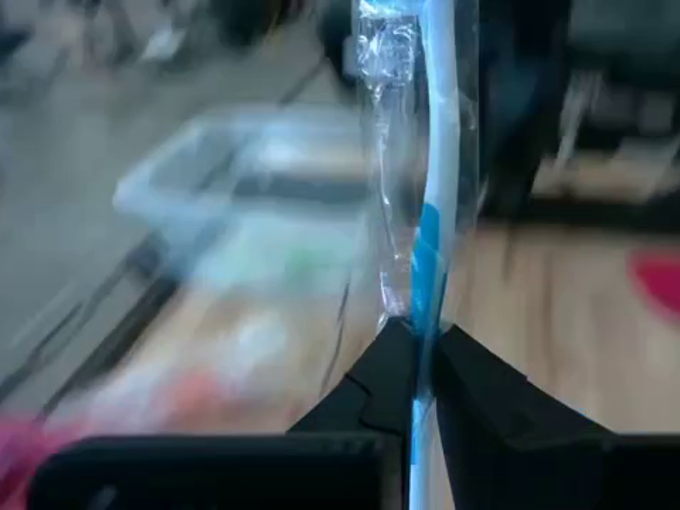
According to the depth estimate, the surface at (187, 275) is 524 mm from the camera.
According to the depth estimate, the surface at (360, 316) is 472 mm from the camera.
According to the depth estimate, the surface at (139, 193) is 446 mm from the camera.
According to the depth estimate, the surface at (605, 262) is 478 mm from the camera.
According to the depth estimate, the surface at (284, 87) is 3308 mm from the camera.
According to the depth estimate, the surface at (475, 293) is 474 mm from the camera.
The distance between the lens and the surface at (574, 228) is 520 mm.
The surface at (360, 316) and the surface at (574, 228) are 277 mm apart.
